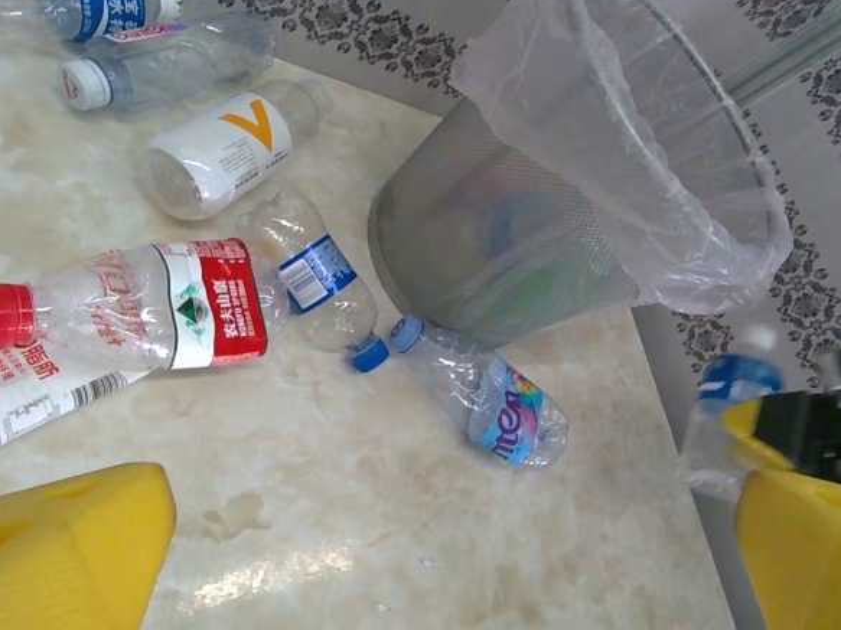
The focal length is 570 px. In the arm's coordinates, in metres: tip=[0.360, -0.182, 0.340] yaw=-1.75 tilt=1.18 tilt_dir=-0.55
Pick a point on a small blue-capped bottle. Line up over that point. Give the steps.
Small blue-capped bottle: pixel (318, 280)
Going straight down, the gripper lands at: (59, 606)
Error right in the image ≈ 0.089 m
Error up in the image ≈ 0.219 m
Image right, in the arm's axes = (cos(yaw), sin(yaw)) = (cos(-1.75), sin(-1.75)) = (-0.178, -0.984)
Image up, in the arm's axes = (-sin(yaw), cos(yaw)) = (0.984, -0.178)
Move = error right * image right + error up * image up = 0.089 * (-0.178, -0.984) + 0.219 * (0.984, -0.178) = (0.200, -0.127) m
New position = tip + move = (0.360, -0.182) + (0.200, -0.127) = (0.560, -0.309) m
Length of the move = sqrt(0.200^2 + (-0.127)^2) = 0.237 m
Lined up already (within 0.02 m)? 0.237 >= 0.02, so no
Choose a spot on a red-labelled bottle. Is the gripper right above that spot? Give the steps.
Red-labelled bottle: pixel (201, 307)
Going straight down, the gripper lands at: (59, 606)
Error right in the image ≈ 0.012 m
Error up in the image ≈ 0.162 m
Image right, in the arm's axes = (cos(yaw), sin(yaw)) = (cos(-1.75), sin(-1.75)) = (-0.178, -0.984)
Image up, in the arm's axes = (-sin(yaw), cos(yaw)) = (0.984, -0.178)
Move = error right * image right + error up * image up = 0.012 * (-0.178, -0.984) + 0.162 * (0.984, -0.178) = (0.157, -0.041) m
New position = tip + move = (0.360, -0.182) + (0.157, -0.041) = (0.517, -0.223) m
Length of the move = sqrt(0.157^2 + (-0.041)^2) = 0.162 m
Lined up (within 0.02 m)? 0.162 >= 0.02, so no
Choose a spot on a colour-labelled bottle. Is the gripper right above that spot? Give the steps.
Colour-labelled bottle: pixel (502, 415)
Going straight down, the gripper lands at: (59, 606)
Error right in the image ≈ 0.280 m
Error up in the image ≈ 0.159 m
Image right, in the arm's axes = (cos(yaw), sin(yaw)) = (cos(-1.75), sin(-1.75)) = (-0.178, -0.984)
Image up, in the arm's axes = (-sin(yaw), cos(yaw)) = (0.984, -0.178)
Move = error right * image right + error up * image up = 0.280 * (-0.178, -0.984) + 0.159 * (0.984, -0.178) = (0.107, -0.304) m
New position = tip + move = (0.360, -0.182) + (0.107, -0.304) = (0.467, -0.486) m
Length of the move = sqrt(0.107^2 + (-0.304)^2) = 0.322 m
Lined up (within 0.02 m)? 0.322 >= 0.02, so no
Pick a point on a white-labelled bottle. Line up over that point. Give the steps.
White-labelled bottle: pixel (230, 156)
Going straight down, the gripper lands at: (59, 606)
Error right in the image ≈ 0.000 m
Error up in the image ≈ 0.280 m
Image right, in the arm's axes = (cos(yaw), sin(yaw)) = (cos(-1.75), sin(-1.75)) = (-0.178, -0.984)
Image up, in the arm's axes = (-sin(yaw), cos(yaw)) = (0.984, -0.178)
Move = error right * image right + error up * image up = 0.000 * (-0.178, -0.984) + 0.280 * (0.984, -0.178) = (0.276, -0.050) m
New position = tip + move = (0.360, -0.182) + (0.276, -0.050) = (0.636, -0.232) m
Length of the move = sqrt(0.276^2 + (-0.050)^2) = 0.280 m
Lined up already (within 0.02 m)? 0.280 >= 0.02, so no
